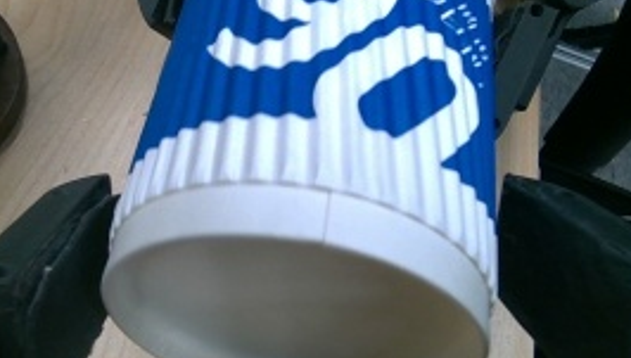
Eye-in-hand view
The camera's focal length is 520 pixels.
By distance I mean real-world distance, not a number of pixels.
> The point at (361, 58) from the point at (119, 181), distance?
They're about 14.9 cm apart.
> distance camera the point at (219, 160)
Depth: 6.0 cm.
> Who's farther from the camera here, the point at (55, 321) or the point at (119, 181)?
That's the point at (119, 181).
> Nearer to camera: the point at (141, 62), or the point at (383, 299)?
The point at (383, 299) is nearer the lens.
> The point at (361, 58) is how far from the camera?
The camera is 6.8 cm from the point at (361, 58).
